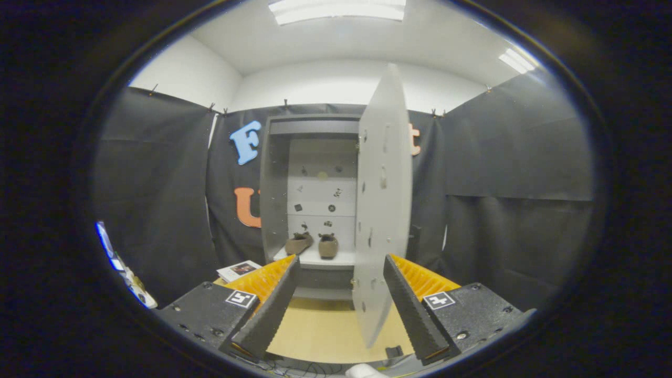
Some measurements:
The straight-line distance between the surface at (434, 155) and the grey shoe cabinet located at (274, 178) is 1.05 m.
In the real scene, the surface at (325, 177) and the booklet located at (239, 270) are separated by 0.79 m, point to point.
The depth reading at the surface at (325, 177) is 0.84 m.
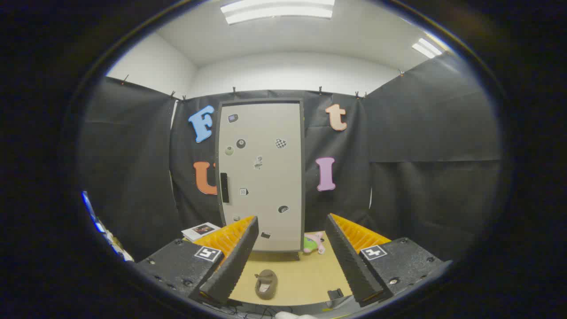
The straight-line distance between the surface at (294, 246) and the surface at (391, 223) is 0.76 m.
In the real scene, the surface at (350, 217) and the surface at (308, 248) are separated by 0.60 m, point to point.
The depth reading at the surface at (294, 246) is 0.63 m.
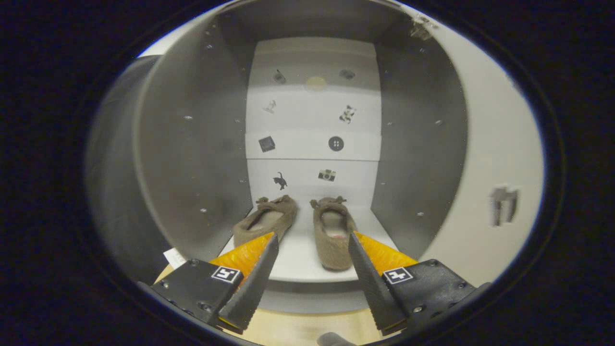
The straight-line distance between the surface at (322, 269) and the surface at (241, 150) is 0.33 m.
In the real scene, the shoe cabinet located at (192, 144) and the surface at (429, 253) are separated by 0.39 m, point to point.
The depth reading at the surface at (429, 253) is 0.14 m.
